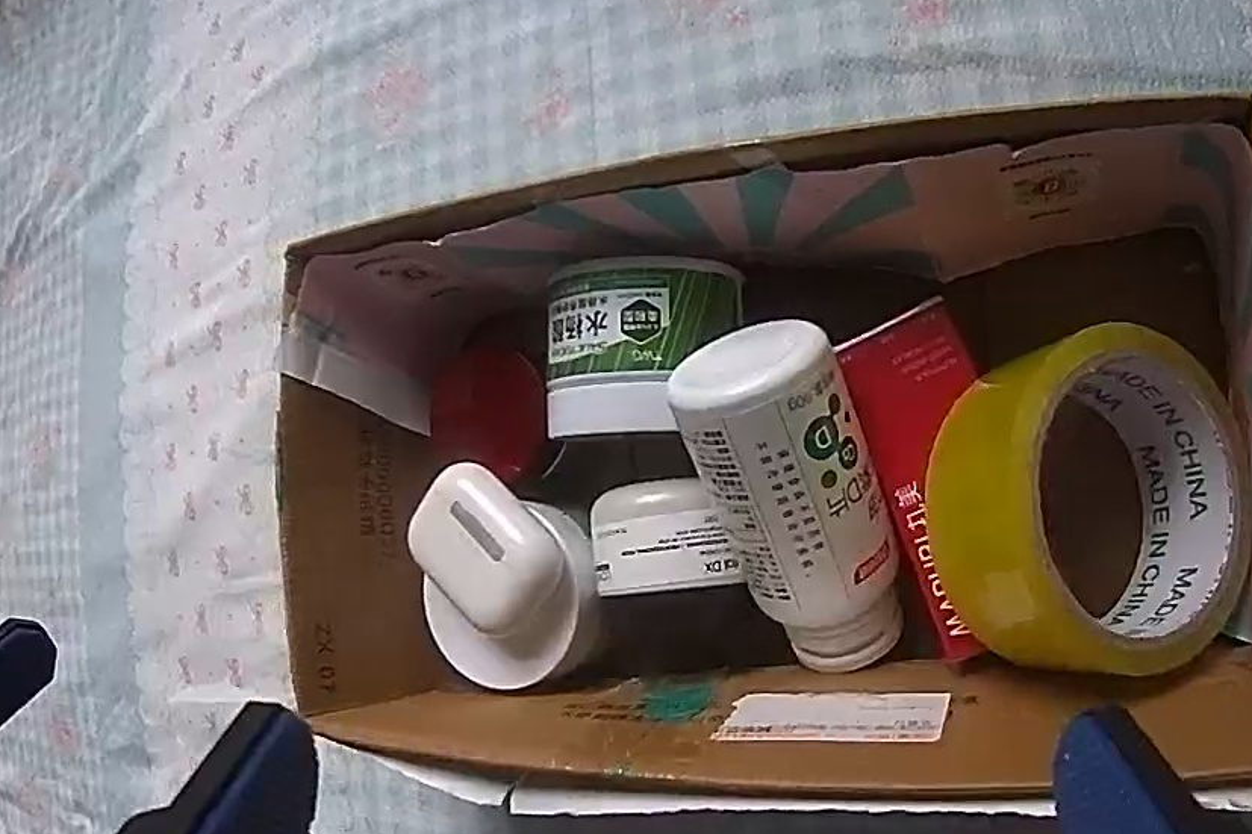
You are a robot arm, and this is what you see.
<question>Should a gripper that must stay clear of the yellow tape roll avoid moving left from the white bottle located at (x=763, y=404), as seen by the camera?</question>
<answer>no</answer>
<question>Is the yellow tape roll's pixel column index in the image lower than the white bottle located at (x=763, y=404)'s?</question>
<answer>no</answer>
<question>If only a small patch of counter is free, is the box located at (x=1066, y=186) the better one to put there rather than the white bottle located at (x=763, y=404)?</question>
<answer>no</answer>
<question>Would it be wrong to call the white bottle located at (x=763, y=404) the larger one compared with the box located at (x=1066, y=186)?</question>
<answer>yes</answer>
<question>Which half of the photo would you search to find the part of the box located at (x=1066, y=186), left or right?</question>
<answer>right</answer>
